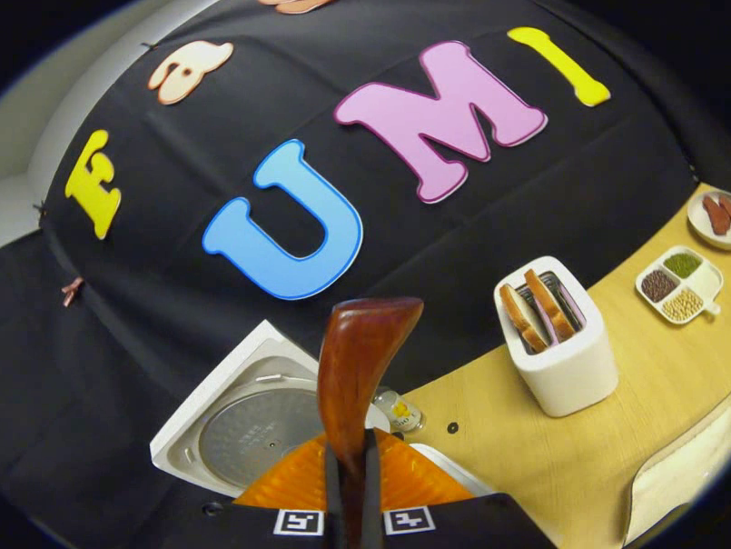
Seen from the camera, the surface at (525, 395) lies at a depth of 41 centimeters.
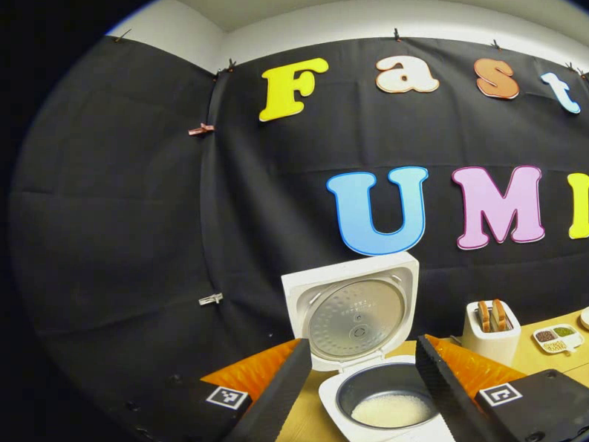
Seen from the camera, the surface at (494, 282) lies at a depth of 55 centimeters.
